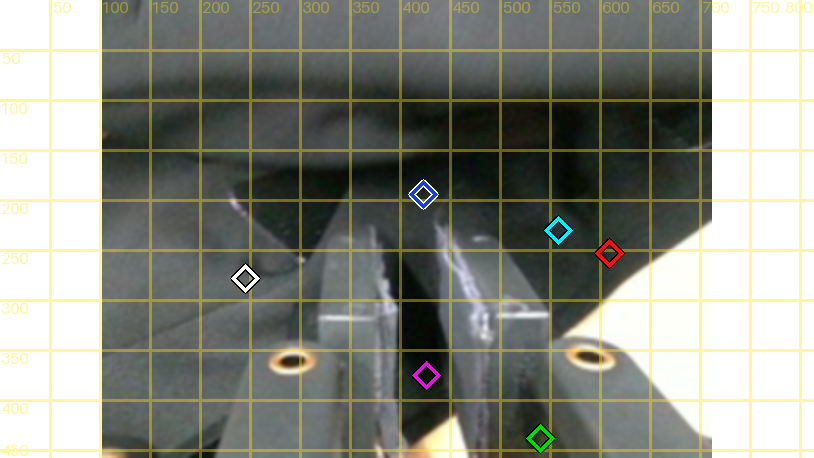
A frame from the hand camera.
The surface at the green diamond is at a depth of 68 millimeters.
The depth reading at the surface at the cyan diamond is 105 millimeters.
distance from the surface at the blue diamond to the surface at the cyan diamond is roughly 26 millimeters
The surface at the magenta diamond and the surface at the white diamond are 39 millimeters apart.
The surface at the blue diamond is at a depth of 106 millimeters.
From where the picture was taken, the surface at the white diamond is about 104 millimeters away.
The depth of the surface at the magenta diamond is 98 millimeters.
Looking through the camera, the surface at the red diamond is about 105 millimeters away.
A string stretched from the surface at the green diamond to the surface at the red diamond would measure 47 millimeters.
